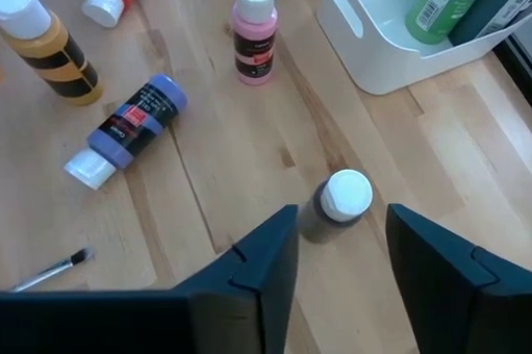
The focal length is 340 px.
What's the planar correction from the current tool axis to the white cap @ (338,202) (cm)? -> Right by 0.1 cm, down by 3.1 cm.
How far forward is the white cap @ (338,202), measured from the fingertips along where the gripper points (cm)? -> Around 7.3 cm.
